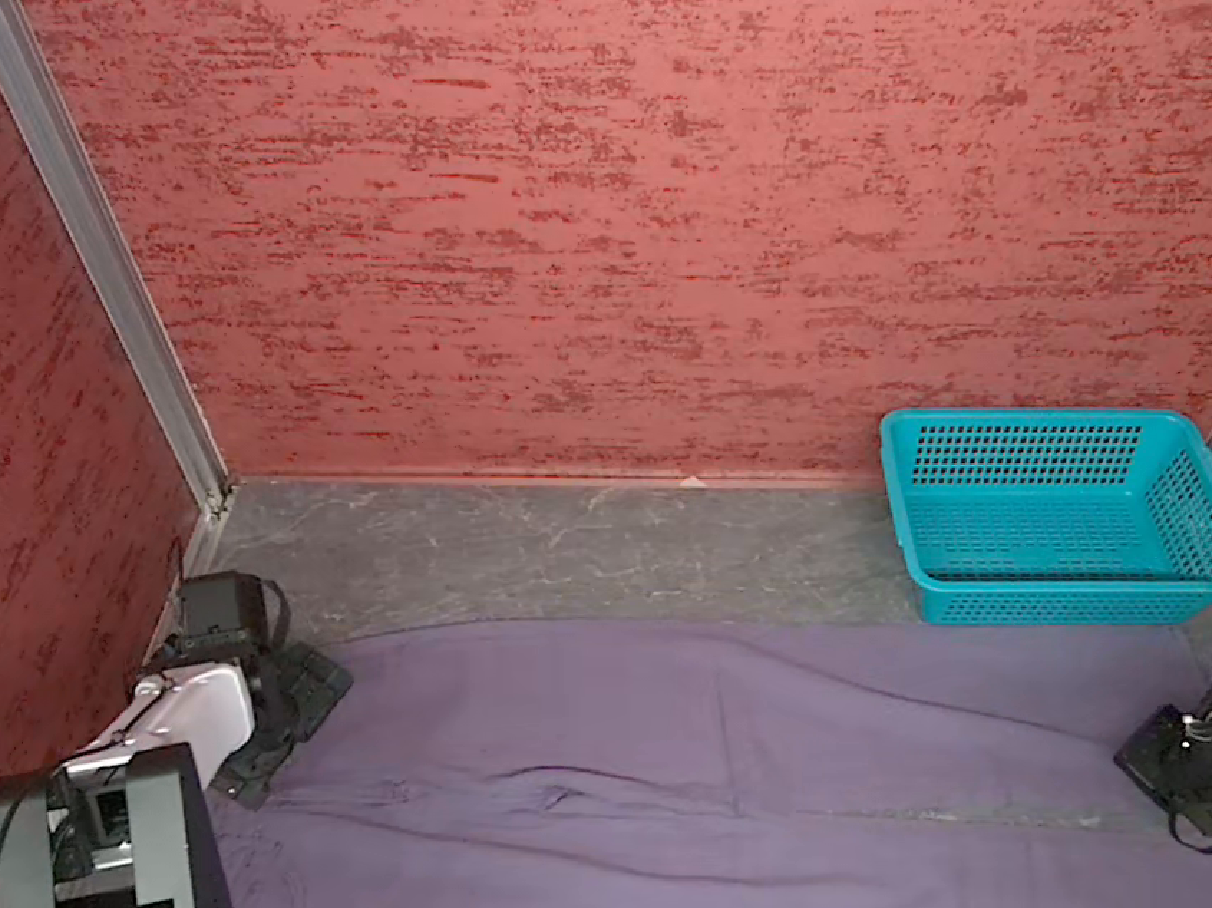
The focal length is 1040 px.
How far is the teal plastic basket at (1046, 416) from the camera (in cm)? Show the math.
Endpoints: (882, 415), (1211, 418)
Actual span: about 37.2 cm
Apparent span = sqrt((1211 - 882)^2 + (418 - 415)^2) = 329 px
Distance from the camera = focal length * actual span / apparent span = 1040 * 37.2 / 329 = 117.6 cm
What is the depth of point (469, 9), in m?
0.85
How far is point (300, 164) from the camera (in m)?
0.96
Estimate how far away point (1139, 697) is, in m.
1.06
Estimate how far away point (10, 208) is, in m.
0.90
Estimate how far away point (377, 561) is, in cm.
116.8
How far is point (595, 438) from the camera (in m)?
1.23
